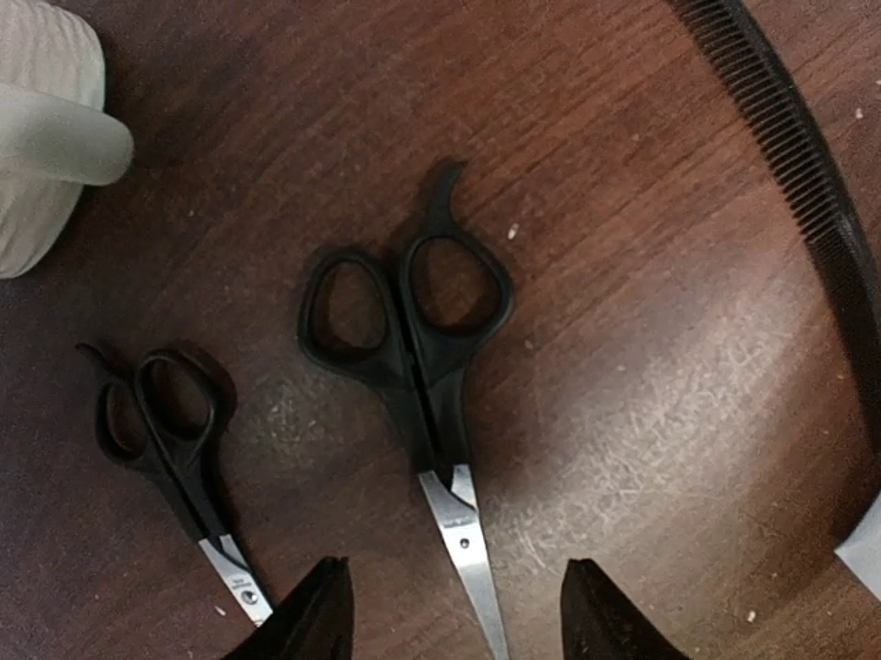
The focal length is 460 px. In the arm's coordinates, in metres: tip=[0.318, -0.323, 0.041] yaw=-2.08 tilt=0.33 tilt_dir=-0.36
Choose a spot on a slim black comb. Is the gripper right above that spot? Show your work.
Slim black comb: at (748, 65)
Spot straight below the gripper: (463, 524)
Gap right in the picture: about 0.084 m
Gap up in the picture: about 0.134 m
Picture right, in the arm's axes = (cos(yaw), sin(yaw)) = (cos(-2.08), sin(-2.08)) = (-0.487, -0.873)
Picture up, in the arm's axes = (-sin(yaw), cos(yaw)) = (0.873, -0.487)
Move = gap right * picture right + gap up * picture up = 0.084 * (-0.487, -0.873) + 0.134 * (0.873, -0.487) = (0.076, -0.139) m
Goal = tip + move = (0.318, -0.323) + (0.076, -0.139) = (0.394, -0.462) m
Length of the move = sqrt(0.076^2 + (-0.139)^2) = 0.158 m
Lined up (within 0.02 m)? 0.158 >= 0.02, so no
